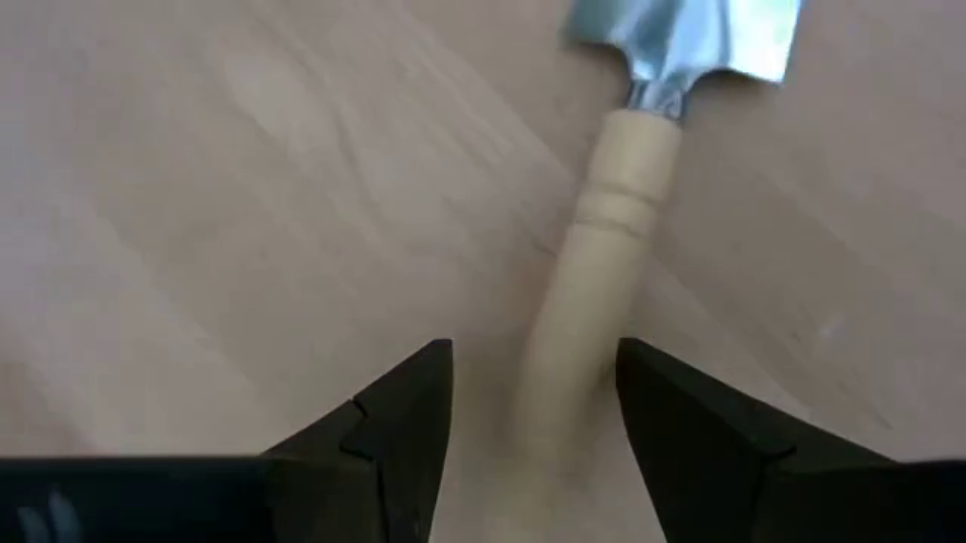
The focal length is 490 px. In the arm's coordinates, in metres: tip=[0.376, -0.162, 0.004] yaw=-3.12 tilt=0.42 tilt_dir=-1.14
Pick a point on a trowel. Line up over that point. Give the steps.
Trowel: pixel (612, 227)
Spot straight below the gripper: (534, 357)
Offset right in the picture ≈ 0.018 m
Offset up in the picture ≈ 0.030 m
Picture right, in the arm's axes = (cos(yaw), sin(yaw)) = (cos(-3.12), sin(-3.12)) = (-1.000, -0.022)
Picture up, in the arm's axes = (-sin(yaw), cos(yaw)) = (0.022, -1.000)
Move = offset right * picture right + offset up * picture up = 0.018 * (-1.000, -0.022) + 0.030 * (0.022, -1.000) = (-0.017, -0.030) m
Goal = tip + move = (0.376, -0.162) + (-0.017, -0.030) = (0.359, -0.192) m
Length of the move = sqrt((-0.017)^2 + (-0.030)^2) = 0.034 m
Lined up before the move (within 0.02 m)? 0.034 >= 0.02, so no
